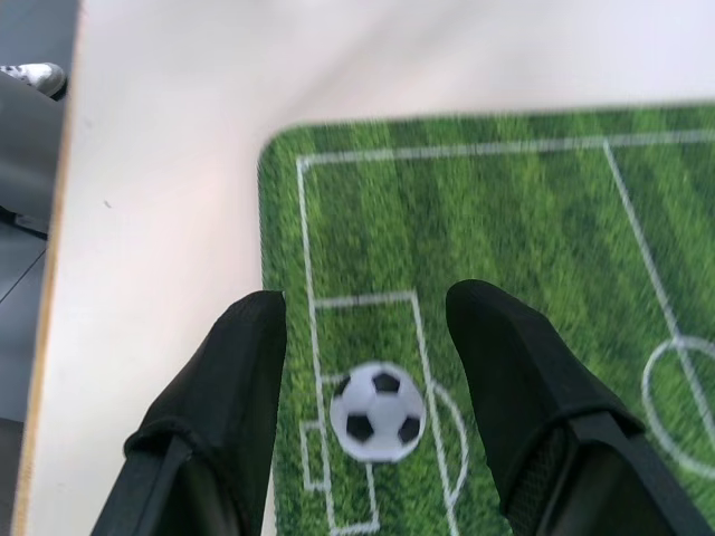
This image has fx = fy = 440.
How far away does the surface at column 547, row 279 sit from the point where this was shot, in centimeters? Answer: 13.7 cm
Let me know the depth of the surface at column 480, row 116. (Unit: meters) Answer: 0.160 m
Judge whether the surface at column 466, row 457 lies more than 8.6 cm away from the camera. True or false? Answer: true
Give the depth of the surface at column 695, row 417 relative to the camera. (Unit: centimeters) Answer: 12.4 cm
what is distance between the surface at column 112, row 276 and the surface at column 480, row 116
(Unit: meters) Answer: 0.136 m
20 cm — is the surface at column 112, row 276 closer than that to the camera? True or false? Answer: true
